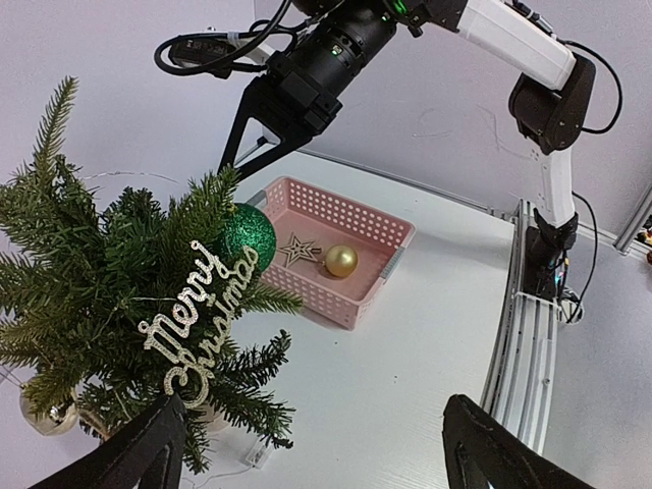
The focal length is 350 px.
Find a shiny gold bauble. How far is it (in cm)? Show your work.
Pixel: (340, 260)
Endpoints: (325, 257), (357, 265)
Apparent span = √((357 − 325)² + (265 − 257)²) = 33 px
Physical span ≈ 5.6 cm
Depth = focal length × physical span / apparent span = 350 × 5.6 / 33 = 59.4 cm
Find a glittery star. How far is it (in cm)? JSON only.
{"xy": [297, 250], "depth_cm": 66.2}
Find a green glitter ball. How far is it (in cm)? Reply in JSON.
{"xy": [250, 228], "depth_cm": 24.4}
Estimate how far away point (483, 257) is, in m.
0.65
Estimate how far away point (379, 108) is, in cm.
78.5
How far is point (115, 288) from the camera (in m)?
0.20
